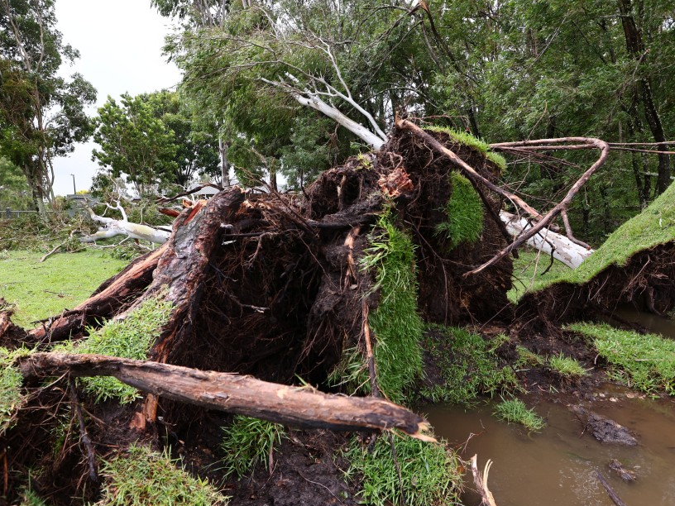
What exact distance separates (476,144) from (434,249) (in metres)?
1.15

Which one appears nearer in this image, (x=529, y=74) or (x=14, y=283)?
(x=14, y=283)

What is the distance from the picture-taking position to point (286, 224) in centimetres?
320

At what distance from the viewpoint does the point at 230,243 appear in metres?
2.97

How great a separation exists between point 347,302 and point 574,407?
2480mm

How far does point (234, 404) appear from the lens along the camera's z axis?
63.4 inches

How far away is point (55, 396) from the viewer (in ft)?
6.37

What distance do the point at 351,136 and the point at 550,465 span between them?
14.1 meters

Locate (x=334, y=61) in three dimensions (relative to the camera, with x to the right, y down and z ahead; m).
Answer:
(-0.12, -6.50, 12.54)

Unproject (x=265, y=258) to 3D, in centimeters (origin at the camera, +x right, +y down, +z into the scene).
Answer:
(-62, 5, 321)

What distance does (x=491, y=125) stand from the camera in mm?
11600

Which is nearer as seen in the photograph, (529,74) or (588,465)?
(588,465)

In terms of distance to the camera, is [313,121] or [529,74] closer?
[529,74]

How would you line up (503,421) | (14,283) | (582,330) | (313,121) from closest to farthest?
(503,421) → (582,330) → (14,283) → (313,121)

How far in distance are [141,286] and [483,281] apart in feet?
12.2

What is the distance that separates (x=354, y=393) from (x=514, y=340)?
2.88 m

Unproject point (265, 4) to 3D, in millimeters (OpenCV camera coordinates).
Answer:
(-3222, -11119, 16451)

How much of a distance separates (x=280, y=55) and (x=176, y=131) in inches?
852

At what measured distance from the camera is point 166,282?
2649 mm

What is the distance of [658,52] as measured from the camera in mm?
8603

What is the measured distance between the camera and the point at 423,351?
3.85 m

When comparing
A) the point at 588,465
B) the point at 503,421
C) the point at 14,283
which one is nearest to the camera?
the point at 588,465

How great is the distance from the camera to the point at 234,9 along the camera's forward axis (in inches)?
634
